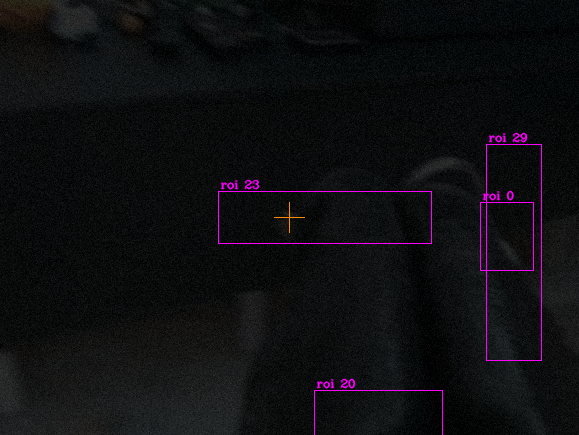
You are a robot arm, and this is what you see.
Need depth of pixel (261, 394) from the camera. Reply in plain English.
Roughly 63 mm.
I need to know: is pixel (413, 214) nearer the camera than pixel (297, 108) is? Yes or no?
yes
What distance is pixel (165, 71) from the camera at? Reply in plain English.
Approximately 817 mm.
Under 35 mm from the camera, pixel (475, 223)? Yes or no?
no
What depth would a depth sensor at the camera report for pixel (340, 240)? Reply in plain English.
It's about 69 mm away.
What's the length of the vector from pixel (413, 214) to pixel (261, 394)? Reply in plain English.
Close to 34 mm.
